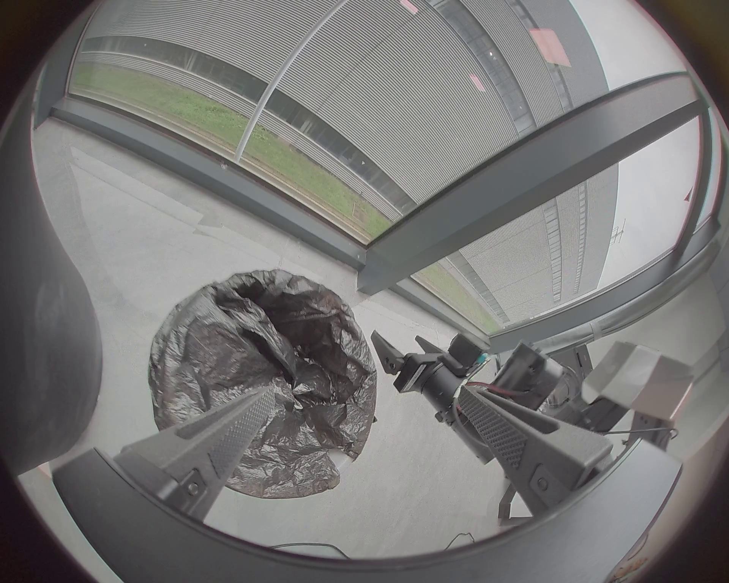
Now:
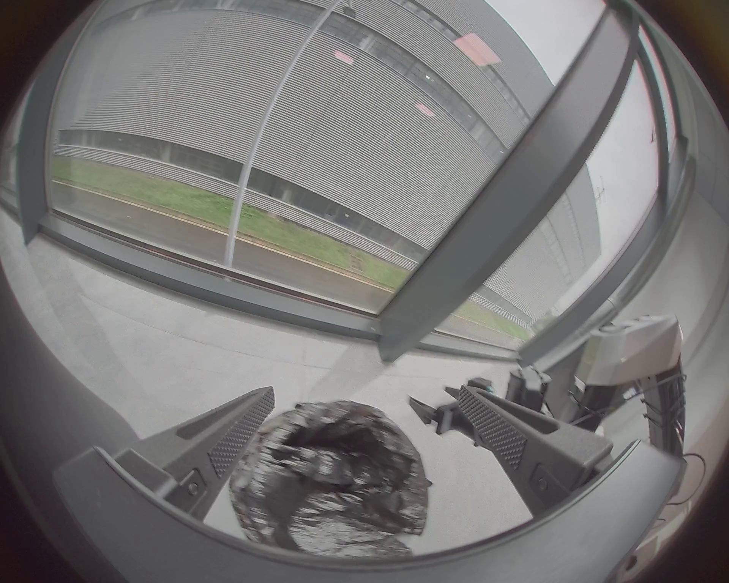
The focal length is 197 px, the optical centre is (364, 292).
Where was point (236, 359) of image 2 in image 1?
[212, 244]
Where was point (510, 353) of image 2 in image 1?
[481, 334]
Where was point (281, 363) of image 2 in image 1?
[257, 260]
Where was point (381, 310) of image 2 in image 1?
[370, 242]
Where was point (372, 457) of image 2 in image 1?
[325, 367]
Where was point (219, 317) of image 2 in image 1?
[206, 202]
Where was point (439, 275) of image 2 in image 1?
[440, 216]
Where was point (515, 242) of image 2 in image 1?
[524, 204]
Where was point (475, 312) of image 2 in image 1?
[461, 279]
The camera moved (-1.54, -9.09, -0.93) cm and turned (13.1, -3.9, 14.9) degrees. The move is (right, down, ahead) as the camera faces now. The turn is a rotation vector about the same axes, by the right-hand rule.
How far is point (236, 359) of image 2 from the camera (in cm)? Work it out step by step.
In image 1: (212, 244)
Lens distortion: too large to triangulate
Depth ~ 40.2 cm
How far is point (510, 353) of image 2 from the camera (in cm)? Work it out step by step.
In image 1: (481, 334)
Lens distortion: too large to triangulate
Depth ~ 127.8 cm
